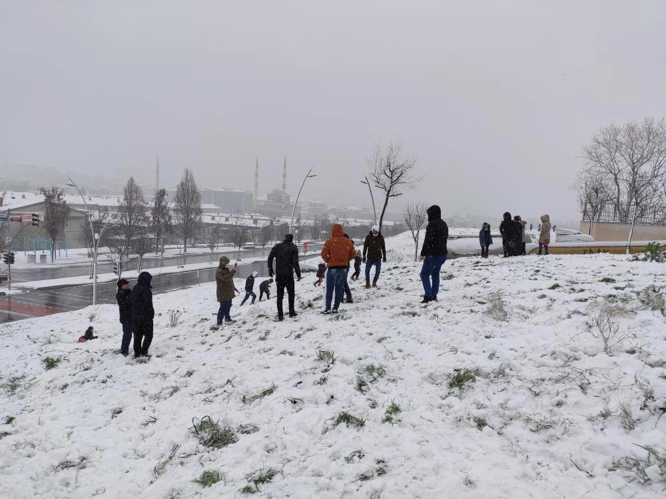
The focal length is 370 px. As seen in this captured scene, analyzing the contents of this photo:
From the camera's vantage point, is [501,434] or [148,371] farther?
[148,371]

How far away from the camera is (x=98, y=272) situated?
46031 mm

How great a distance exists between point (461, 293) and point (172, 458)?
20.8ft

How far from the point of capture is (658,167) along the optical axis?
2928 centimetres

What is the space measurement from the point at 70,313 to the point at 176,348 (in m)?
17.7

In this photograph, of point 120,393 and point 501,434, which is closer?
point 501,434

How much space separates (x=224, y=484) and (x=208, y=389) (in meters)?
2.14

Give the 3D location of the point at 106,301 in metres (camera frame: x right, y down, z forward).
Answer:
(-17.96, 4.14, 29.00)

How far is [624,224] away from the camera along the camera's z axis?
25297 millimetres

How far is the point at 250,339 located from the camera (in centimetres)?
730

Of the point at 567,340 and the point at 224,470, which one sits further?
the point at 567,340

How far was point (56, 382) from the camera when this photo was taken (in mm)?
6652

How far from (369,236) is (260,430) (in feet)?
21.5

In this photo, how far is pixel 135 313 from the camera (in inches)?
292

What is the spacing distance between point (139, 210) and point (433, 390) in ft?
232

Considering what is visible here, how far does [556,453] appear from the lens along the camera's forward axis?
3.00 m

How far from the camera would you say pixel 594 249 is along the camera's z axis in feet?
61.9

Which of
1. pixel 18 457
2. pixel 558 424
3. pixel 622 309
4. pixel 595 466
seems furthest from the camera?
pixel 622 309

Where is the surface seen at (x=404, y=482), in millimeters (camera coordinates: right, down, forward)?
(577, 1877, 2953)

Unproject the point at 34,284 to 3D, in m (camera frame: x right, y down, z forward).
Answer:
(-28.13, 3.30, 34.56)

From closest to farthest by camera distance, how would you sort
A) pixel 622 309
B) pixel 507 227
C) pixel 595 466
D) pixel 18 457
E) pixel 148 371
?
1. pixel 595 466
2. pixel 18 457
3. pixel 622 309
4. pixel 148 371
5. pixel 507 227

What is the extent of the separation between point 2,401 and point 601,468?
26.6 feet

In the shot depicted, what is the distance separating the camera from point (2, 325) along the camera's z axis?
19.3 meters
